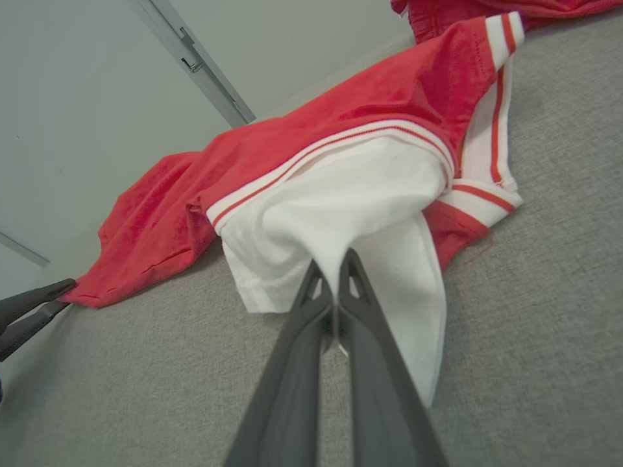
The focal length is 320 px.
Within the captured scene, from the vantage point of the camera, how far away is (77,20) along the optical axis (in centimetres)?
60.7

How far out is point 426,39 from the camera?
22.5cm

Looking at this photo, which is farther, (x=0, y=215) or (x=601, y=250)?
(x=0, y=215)

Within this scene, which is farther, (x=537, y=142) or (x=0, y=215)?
(x=0, y=215)

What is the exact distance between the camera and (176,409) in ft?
0.610

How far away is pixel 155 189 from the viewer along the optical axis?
30.1 cm

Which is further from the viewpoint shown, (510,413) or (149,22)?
(149,22)

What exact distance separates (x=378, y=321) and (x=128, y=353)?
232mm

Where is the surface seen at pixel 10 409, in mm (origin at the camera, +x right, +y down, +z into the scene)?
(-290, 170, 304)

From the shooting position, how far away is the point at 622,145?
12.6 cm

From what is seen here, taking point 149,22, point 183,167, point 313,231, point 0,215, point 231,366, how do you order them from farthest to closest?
1. point 0,215
2. point 149,22
3. point 183,167
4. point 231,366
5. point 313,231

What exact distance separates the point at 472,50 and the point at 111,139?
0.856 meters

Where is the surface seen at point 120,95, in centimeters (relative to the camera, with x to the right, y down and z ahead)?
(-41.8, -30.3, 70.6)

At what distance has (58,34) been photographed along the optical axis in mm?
624

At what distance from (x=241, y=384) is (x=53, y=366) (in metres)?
0.242

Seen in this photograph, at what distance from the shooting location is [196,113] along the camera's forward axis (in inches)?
28.84

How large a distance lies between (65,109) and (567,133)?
92.6 centimetres

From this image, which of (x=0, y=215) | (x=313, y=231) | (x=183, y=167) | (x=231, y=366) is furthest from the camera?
(x=0, y=215)

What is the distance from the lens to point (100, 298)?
29.3cm

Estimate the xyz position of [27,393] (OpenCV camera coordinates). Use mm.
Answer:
(-268, 151, 300)

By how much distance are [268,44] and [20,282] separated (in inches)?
43.99

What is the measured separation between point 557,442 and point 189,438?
0.552 feet

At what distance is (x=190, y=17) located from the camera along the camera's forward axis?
1.986 ft
